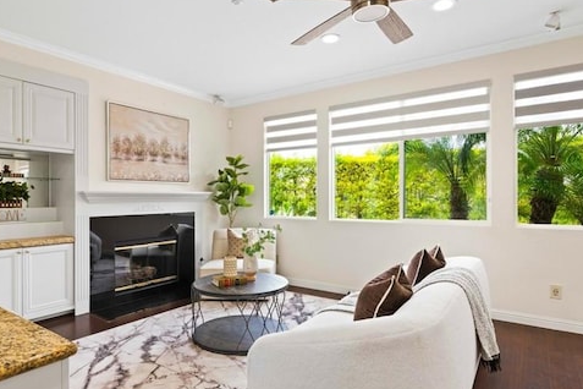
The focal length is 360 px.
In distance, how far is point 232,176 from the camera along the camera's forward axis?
5.16 m

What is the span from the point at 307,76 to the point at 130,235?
290 cm

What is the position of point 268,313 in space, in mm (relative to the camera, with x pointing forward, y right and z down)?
(3630, -244, 1208)

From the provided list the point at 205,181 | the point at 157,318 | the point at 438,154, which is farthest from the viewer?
the point at 205,181

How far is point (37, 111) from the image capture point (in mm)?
3379

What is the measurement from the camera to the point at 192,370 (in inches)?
96.6

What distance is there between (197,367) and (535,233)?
3.28 m

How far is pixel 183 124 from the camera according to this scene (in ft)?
15.9

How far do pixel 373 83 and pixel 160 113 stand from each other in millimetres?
2658

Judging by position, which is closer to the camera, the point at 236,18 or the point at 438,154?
the point at 236,18

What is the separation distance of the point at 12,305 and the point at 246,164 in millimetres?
3289

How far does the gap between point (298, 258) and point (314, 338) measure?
3379 mm

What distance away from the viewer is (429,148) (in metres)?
4.24

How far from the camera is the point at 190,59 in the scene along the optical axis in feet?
12.8

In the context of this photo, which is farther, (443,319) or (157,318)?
(157,318)

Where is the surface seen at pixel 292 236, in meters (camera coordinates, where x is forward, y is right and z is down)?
(5.00, 0.00, 0.59)

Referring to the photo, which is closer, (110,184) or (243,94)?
(110,184)

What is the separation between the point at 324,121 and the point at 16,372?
4.38 meters

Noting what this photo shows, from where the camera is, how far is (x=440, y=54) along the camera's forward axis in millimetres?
3964

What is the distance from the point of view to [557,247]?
3515 millimetres

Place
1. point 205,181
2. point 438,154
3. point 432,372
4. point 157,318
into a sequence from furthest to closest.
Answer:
point 205,181 → point 438,154 → point 157,318 → point 432,372

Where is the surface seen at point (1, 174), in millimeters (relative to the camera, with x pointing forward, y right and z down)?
(3445, -2906, -202)

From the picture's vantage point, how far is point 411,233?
419 centimetres
